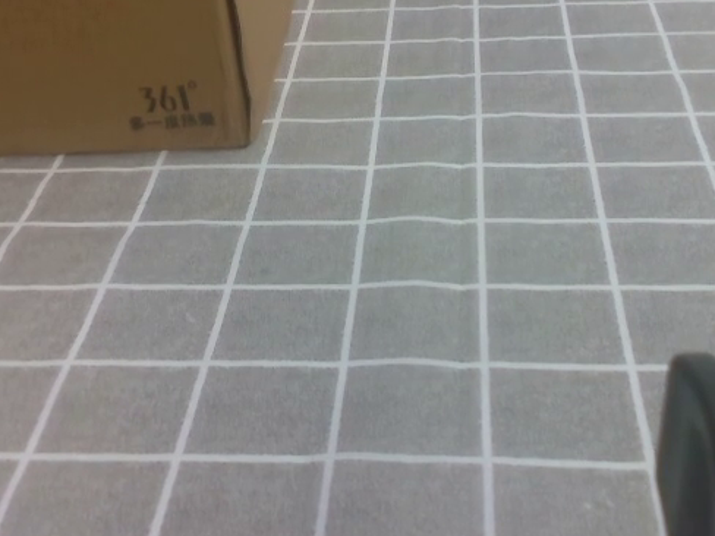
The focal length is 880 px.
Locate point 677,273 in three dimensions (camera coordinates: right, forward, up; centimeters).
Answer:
(12.0, 32.8, -0.2)

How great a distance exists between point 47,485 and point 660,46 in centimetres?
35.9

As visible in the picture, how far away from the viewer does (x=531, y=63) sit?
1.479ft

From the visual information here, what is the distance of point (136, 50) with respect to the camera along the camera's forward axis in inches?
14.67

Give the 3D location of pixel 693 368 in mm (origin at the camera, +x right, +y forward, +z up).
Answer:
(42, 110, -13)

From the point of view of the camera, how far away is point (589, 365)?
29.7 centimetres

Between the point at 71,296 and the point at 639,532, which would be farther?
the point at 71,296

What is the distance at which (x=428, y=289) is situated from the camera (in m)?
0.330

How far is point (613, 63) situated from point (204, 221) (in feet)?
0.737

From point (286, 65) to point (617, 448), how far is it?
282 millimetres

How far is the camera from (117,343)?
322 mm

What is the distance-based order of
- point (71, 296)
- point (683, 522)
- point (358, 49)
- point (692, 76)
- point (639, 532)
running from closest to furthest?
point (683, 522), point (639, 532), point (71, 296), point (692, 76), point (358, 49)

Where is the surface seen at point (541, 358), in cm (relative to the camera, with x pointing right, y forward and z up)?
(6.3, 30.1, -3.1)

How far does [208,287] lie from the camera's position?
0.340 metres

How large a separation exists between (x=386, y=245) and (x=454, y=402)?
8.4cm

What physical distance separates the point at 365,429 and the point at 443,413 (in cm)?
2.6

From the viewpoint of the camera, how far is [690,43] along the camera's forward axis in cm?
45.4

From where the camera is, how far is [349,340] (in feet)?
1.027

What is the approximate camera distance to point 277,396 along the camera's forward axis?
11.67 inches

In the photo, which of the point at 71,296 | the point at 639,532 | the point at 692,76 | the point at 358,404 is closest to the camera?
the point at 639,532

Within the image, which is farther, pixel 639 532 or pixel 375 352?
pixel 375 352

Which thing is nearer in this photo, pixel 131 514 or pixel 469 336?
pixel 131 514

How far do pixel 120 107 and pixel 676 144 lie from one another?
24.7 cm
